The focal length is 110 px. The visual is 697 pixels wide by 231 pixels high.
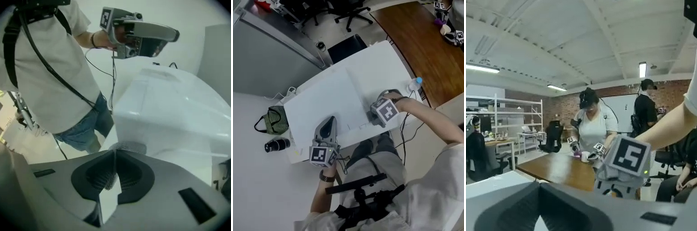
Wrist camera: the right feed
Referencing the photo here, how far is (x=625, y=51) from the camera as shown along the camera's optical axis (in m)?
3.34

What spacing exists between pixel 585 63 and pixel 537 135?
3.13 metres

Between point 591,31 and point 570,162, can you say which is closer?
point 570,162

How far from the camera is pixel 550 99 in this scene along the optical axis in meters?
5.55

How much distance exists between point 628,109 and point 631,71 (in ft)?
8.14

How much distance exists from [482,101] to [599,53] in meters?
4.10

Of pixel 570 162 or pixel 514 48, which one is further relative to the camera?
pixel 514 48

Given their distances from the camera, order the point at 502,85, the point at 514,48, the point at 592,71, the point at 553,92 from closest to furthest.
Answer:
the point at 514,48 < the point at 502,85 < the point at 592,71 < the point at 553,92

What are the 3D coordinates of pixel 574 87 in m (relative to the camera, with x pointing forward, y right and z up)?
(5.569, -0.327, 1.353)

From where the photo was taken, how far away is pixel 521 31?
6.333ft

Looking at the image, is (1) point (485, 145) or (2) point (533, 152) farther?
(2) point (533, 152)

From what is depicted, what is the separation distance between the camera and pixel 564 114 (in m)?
5.43

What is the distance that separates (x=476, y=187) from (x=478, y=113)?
3.38 m

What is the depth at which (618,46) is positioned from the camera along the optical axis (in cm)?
307.4

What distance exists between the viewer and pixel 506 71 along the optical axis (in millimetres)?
3417

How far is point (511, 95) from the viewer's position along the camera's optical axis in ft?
14.62

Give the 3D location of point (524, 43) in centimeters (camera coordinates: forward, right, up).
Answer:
(221.4, -120.4, 176.4)

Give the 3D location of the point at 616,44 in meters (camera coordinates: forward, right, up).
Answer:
(2.915, 1.008, 1.833)

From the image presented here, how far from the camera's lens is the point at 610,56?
140.94 inches

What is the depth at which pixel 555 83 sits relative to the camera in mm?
5205

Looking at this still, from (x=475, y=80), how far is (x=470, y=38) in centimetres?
175.6

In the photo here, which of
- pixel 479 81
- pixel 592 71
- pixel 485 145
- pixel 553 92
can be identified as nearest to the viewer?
pixel 485 145

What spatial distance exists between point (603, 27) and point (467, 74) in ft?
13.34
